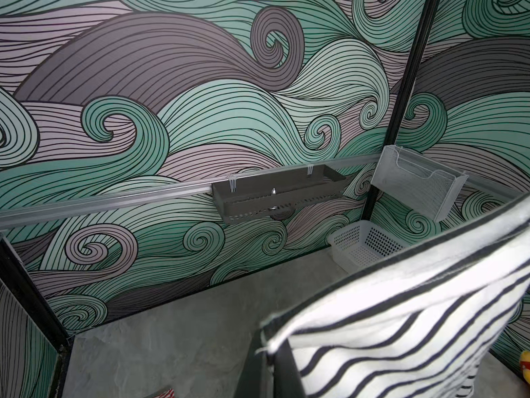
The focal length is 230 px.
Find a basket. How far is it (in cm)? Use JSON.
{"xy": [361, 242], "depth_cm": 102.9}
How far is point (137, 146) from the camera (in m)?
0.555
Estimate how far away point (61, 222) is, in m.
0.561
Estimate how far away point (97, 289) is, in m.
0.679
